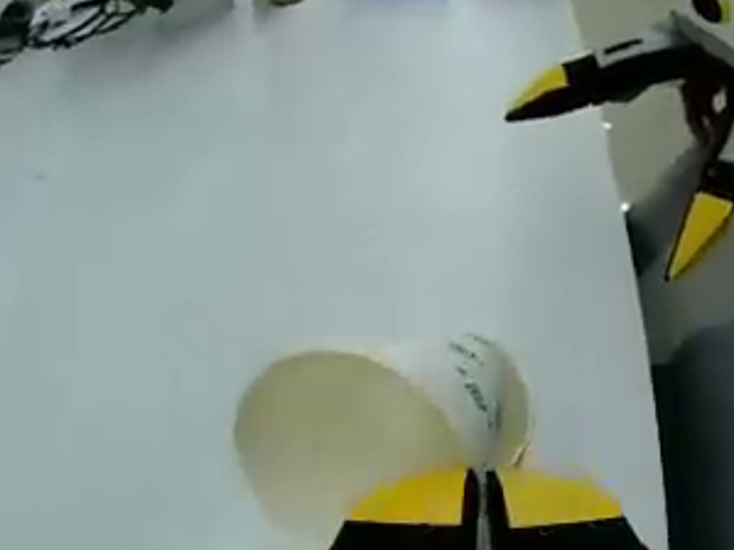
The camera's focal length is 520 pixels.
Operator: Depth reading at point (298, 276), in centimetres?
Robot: 37.9 cm
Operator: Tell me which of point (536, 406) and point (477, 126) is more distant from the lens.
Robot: point (477, 126)
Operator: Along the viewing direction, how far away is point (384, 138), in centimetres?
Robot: 46.5 cm
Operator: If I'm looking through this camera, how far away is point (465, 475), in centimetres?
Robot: 10.5 cm
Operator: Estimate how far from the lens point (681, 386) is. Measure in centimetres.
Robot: 32.3 cm
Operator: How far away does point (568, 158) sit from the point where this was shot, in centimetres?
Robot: 42.2 cm
